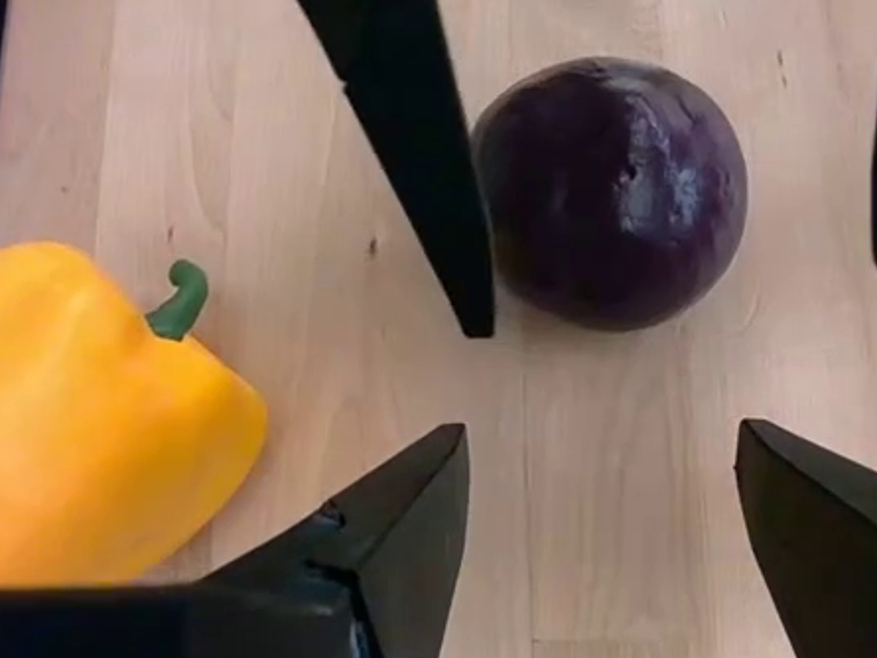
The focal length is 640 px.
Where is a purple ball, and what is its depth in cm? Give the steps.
Location: (611, 186)
Opposite edges: (587, 59), (645, 328)
Size in pixels = √((645 − 587)² + (328 − 59)²) = 275 px
True size ≈ 6.2 cm
Distance = focal length × true size / size in pixels = 640 × 6.2 / 275 = 14.4 cm
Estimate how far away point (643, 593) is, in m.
0.168
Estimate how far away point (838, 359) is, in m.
0.172
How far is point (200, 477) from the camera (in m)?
0.154
